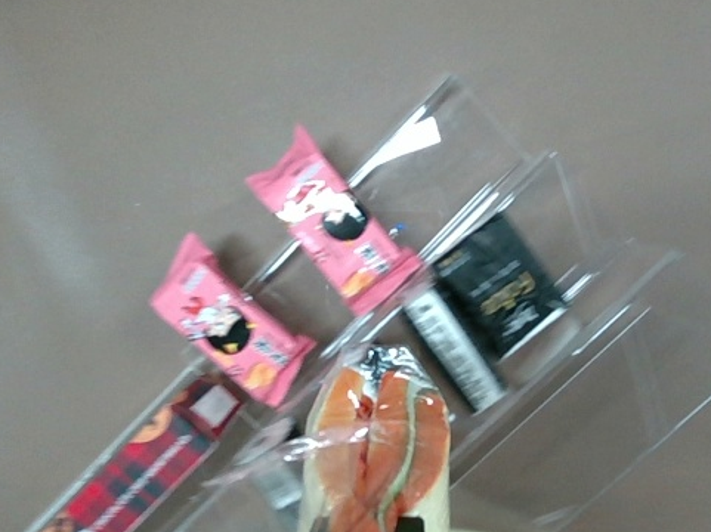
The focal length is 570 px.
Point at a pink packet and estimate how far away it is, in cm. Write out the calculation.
Location: (354, 251)
Edge pixels: (303, 245), (355, 200)
Size in the image = √((355 − 303)² + (245 − 200)²) = 69 px
Actual size ≈ 4.6 cm
Distance from the camera = focal length × actual size / size in the image = 570 × 4.6 / 69 = 38.0 cm
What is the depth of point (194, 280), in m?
0.39
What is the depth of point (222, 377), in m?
0.44
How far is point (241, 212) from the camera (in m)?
0.44
